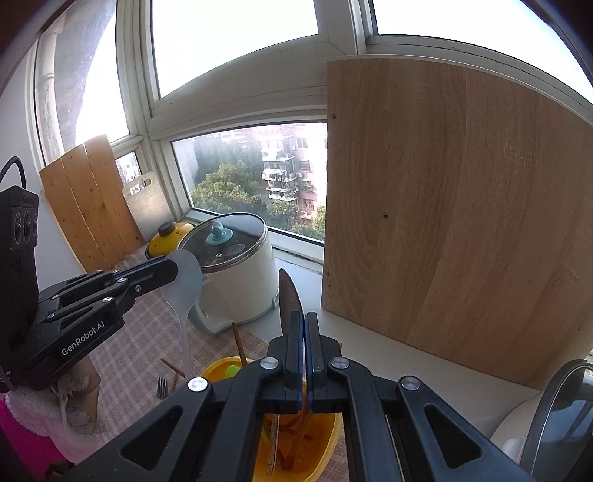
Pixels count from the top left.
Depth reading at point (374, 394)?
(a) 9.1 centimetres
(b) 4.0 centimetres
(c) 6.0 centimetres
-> (c)
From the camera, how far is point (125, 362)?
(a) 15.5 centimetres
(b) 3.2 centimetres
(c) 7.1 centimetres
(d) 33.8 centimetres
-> (d)
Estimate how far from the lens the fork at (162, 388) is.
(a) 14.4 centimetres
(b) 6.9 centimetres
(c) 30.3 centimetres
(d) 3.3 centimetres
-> (c)
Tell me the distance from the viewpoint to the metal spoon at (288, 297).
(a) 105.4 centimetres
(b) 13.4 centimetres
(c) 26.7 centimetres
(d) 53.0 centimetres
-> (b)
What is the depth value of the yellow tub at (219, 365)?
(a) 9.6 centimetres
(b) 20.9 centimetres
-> (b)
